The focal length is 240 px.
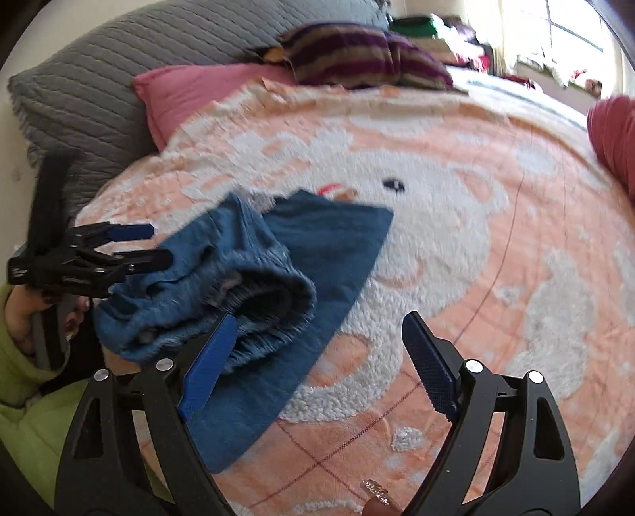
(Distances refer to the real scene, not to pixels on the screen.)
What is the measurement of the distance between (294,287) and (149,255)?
122 millimetres

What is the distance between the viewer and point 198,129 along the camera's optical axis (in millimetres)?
490

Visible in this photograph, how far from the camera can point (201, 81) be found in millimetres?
521

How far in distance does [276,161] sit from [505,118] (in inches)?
20.54

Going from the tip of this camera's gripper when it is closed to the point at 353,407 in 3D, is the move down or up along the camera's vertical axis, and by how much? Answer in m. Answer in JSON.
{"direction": "down", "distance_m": 0.054}

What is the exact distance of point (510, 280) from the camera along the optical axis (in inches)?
6.46

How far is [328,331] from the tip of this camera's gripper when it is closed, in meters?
0.03

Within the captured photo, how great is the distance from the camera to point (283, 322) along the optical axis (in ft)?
0.46

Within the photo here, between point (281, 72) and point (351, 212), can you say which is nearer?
point (351, 212)

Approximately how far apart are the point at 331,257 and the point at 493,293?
139 mm

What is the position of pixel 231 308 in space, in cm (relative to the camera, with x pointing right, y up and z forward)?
(-4.9, -3.2, 13.2)

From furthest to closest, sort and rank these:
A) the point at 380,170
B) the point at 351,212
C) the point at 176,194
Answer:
the point at 176,194
the point at 380,170
the point at 351,212

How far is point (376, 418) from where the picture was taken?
0.12 m

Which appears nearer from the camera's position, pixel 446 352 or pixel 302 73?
pixel 446 352

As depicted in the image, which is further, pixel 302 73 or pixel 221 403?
pixel 302 73

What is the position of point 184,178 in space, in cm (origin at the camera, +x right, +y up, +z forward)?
(-24.7, 13.9, 39.4)

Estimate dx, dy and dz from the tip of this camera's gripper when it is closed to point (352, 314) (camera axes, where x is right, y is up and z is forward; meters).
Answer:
(0.024, -0.007, 0.038)

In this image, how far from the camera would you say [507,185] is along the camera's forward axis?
250mm

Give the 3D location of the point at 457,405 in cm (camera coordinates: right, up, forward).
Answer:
(4.4, -4.7, 5.6)

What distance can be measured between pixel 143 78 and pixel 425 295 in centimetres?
88.5

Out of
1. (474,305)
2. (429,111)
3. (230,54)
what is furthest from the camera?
(230,54)

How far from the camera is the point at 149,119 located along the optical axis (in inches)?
20.03

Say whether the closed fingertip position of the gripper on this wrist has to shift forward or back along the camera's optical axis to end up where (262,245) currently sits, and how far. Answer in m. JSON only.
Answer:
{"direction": "forward", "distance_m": 0.054}

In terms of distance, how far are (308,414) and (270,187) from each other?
0.27 metres

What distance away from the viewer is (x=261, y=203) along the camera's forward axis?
227 mm

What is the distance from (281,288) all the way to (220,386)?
0.07 m

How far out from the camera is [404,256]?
7.79 inches
